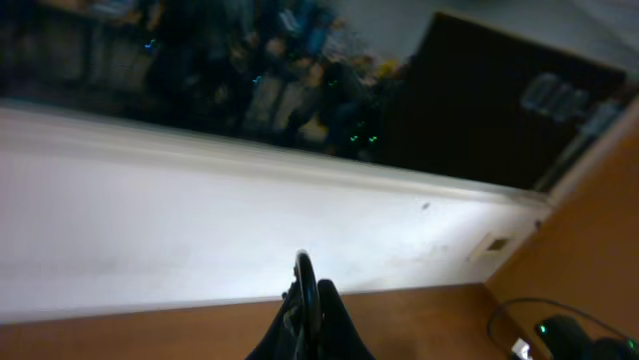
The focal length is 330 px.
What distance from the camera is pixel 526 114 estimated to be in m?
0.91

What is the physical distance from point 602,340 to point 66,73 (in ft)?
4.03

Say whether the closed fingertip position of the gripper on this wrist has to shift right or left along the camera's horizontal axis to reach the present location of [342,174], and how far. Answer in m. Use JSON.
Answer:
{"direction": "right", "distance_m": 0.045}

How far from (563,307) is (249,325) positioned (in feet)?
3.15

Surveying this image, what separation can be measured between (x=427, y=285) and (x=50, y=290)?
0.98 meters

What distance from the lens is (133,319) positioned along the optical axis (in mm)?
632

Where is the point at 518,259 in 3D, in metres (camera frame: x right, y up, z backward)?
(0.704, -0.280, -1.141)

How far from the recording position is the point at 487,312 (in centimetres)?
108.8

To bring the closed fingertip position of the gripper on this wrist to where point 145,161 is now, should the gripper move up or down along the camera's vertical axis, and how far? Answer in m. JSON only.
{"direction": "up", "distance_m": 0.062}

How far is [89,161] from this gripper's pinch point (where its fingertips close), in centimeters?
47.8

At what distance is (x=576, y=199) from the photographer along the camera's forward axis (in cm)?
101.1

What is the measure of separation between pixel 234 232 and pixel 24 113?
1.155 ft

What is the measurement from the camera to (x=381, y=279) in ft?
3.07

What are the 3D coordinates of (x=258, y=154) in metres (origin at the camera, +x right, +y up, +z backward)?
(-0.106, 0.044, -0.556)

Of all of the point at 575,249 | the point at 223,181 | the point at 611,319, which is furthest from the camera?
the point at 575,249

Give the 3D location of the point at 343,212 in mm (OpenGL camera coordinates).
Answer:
(51, -68, -697)

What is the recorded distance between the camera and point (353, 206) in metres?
0.70

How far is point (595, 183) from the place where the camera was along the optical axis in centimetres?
97.4

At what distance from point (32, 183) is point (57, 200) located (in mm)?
38

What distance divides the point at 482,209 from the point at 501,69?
369mm

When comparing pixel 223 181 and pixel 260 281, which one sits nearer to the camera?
pixel 223 181

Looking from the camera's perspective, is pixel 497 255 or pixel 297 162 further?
pixel 497 255

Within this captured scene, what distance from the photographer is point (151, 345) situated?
0.61 m

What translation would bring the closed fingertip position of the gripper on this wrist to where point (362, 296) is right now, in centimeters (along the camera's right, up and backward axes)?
(12.2, -29.6, -82.8)

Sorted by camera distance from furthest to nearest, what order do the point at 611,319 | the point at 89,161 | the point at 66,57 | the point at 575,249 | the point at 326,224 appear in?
the point at 575,249 > the point at 611,319 > the point at 66,57 > the point at 326,224 > the point at 89,161

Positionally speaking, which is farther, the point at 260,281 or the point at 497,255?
the point at 497,255

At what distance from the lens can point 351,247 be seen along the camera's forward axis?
2.579ft
